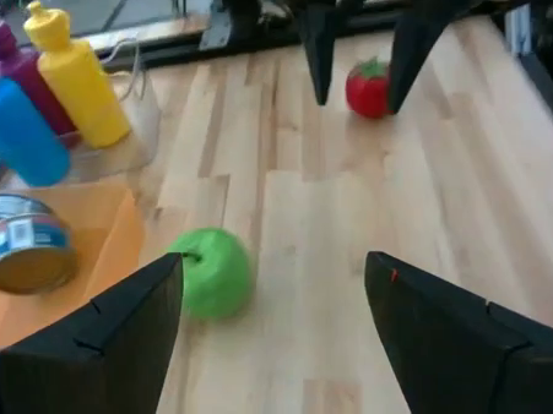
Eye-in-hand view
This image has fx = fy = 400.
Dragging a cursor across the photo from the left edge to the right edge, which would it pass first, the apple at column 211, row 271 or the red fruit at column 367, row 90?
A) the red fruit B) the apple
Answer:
B
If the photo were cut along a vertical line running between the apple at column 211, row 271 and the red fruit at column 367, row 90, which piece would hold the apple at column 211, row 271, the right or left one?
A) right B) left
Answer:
B
